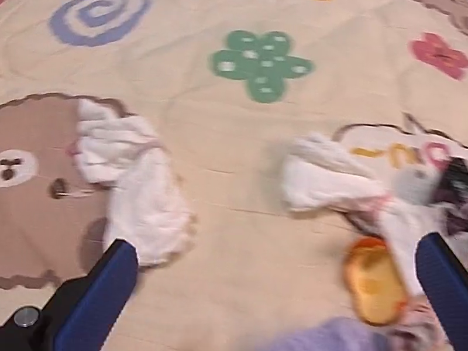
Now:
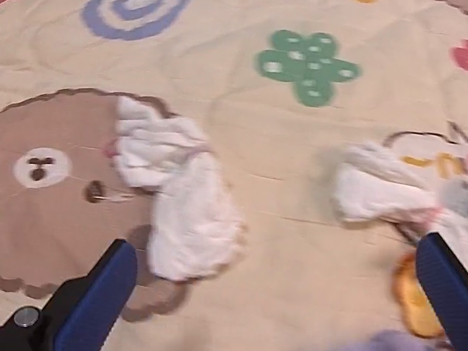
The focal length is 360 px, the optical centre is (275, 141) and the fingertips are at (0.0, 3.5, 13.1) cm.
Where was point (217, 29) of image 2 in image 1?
[176, 32]
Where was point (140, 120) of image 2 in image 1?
[99, 121]
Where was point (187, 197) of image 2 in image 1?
[138, 190]
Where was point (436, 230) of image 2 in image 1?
[385, 219]
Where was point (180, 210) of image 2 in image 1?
[132, 202]
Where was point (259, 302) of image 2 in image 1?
[209, 289]
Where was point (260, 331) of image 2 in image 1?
[210, 318]
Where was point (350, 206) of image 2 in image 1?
[295, 196]
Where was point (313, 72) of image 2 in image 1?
[266, 70]
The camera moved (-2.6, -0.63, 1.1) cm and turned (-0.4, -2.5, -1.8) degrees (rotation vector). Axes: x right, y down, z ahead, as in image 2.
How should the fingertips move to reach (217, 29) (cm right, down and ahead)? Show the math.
Same point in image 1: (176, 32)
Lens distortion: too large to triangulate
Estimated depth ≈ 33.7 cm
Right of the camera ≈ -5.7 cm
Down from the camera ≈ -10.9 cm
From the fingertips = (right, down, depth) − fingertips = (-5.7, -10.9, 33.7) − (0.0, 3.5, 13.1) = (-5.7, -14.4, 20.6) cm
Between the fingers? no
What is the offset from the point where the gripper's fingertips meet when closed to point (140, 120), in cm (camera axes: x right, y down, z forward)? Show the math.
Same point in image 1: (99, 121)
Lens distortion: too large to triangulate
Estimated depth ≈ 24.2 cm
Right of the camera ≈ -9.6 cm
Down from the camera ≈ -1.5 cm
From the fingertips = (right, down, depth) − fingertips = (-9.6, -1.5, 24.2) − (0.0, 3.5, 13.1) = (-9.6, -5.0, 11.1) cm
Between the fingers? no
